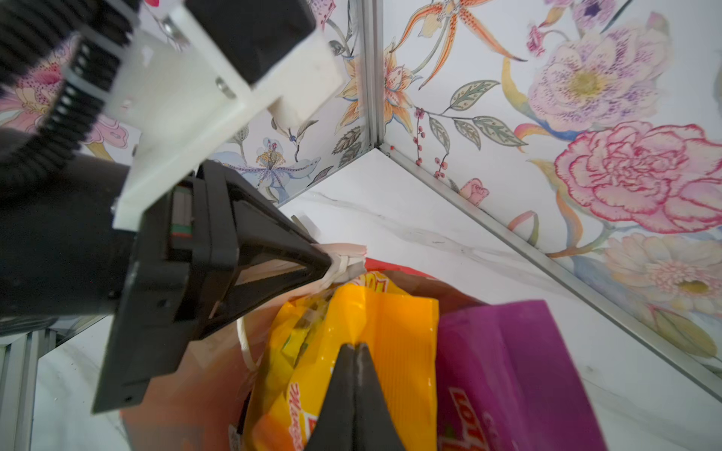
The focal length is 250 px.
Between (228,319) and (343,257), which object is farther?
(343,257)

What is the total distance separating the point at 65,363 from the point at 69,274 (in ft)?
1.70

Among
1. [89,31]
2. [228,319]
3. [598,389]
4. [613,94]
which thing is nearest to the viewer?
[89,31]

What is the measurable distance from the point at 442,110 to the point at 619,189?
27.2 cm

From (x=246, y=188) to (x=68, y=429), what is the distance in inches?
18.90

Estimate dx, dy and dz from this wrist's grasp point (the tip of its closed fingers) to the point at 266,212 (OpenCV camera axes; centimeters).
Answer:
(-4.6, -5.3, 3.7)

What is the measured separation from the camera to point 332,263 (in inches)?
6.21

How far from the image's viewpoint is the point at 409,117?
0.54 metres

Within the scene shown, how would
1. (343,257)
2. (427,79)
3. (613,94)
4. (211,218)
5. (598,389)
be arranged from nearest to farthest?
(211,218), (343,257), (613,94), (598,389), (427,79)

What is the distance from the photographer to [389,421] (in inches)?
2.42

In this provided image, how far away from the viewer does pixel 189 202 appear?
95 millimetres

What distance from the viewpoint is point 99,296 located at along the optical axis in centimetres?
8.4

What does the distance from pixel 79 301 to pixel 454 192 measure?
53.9 cm

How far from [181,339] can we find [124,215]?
0.04 meters

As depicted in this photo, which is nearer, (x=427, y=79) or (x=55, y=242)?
(x=55, y=242)

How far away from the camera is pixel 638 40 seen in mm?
247

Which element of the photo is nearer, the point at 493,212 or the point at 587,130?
the point at 587,130

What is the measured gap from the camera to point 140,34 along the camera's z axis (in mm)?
75

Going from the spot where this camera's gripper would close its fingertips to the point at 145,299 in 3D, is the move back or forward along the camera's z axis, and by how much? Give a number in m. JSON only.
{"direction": "back", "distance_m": 0.023}

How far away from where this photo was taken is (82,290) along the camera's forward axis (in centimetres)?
8.1

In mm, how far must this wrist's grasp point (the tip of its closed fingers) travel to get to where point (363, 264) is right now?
77

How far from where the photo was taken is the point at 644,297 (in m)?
0.34

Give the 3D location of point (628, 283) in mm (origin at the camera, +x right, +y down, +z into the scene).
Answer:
(385, 88, 352)

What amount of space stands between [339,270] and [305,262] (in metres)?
0.03

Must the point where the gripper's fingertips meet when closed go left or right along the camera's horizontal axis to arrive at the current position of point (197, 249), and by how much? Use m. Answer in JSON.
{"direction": "left", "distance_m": 0.050}

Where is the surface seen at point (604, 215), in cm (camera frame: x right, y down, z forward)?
(33.9, 0.0, 34.0)

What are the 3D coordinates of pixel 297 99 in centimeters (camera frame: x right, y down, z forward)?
(-2.0, -3.9, 9.0)
